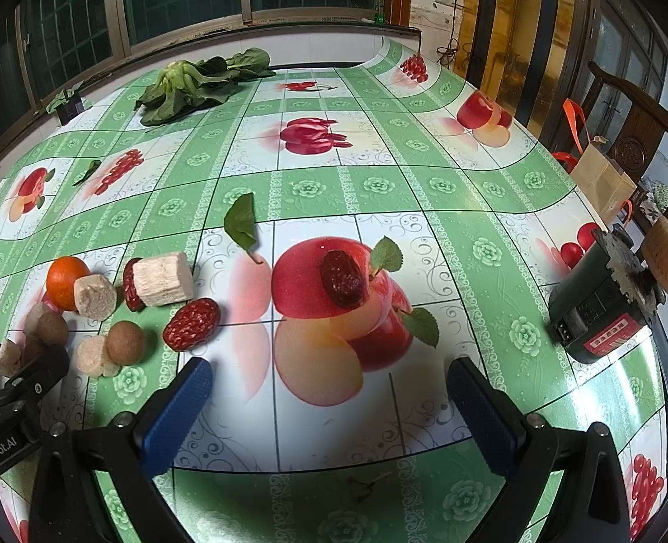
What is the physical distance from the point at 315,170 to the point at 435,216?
94 millimetres

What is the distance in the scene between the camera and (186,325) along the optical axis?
106mm

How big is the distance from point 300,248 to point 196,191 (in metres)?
0.103

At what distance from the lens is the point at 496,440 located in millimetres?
61

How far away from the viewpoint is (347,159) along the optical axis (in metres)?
0.212

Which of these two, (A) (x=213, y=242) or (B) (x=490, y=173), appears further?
(B) (x=490, y=173)

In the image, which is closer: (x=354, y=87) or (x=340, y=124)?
(x=340, y=124)

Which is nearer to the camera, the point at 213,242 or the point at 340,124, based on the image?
the point at 213,242

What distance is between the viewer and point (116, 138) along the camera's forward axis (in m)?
0.275

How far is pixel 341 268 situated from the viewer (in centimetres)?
14.3

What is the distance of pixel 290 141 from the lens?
0.231 m

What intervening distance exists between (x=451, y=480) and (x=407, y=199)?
16.6 centimetres

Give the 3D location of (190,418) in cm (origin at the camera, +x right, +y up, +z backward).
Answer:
(-5.1, -5.2, -8.0)

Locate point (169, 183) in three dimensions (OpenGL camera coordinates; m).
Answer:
(-0.136, 0.074, -0.194)

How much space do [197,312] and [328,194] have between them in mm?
114

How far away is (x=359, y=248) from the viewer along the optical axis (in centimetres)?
15.3

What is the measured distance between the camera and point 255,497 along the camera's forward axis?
7.6 centimetres

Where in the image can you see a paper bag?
[603, 183]
